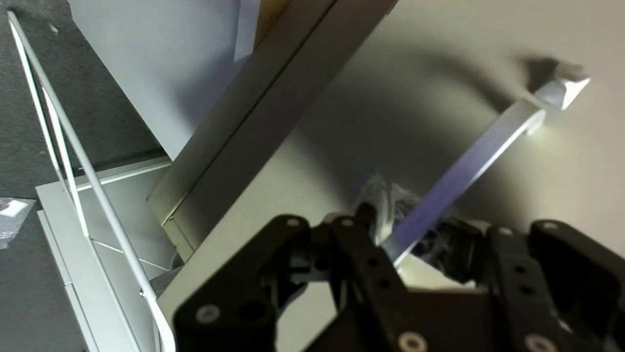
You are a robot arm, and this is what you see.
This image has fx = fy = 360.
**Question:** I'm trying to figure out if the point at (410,70) or the point at (591,152) is closer to the camera. Which?
**Answer:** The point at (591,152).

**Question:** Judging from the image, how far is the white metal rail at (83,152) from the point at (365,244)?
**Answer:** 60 centimeters.

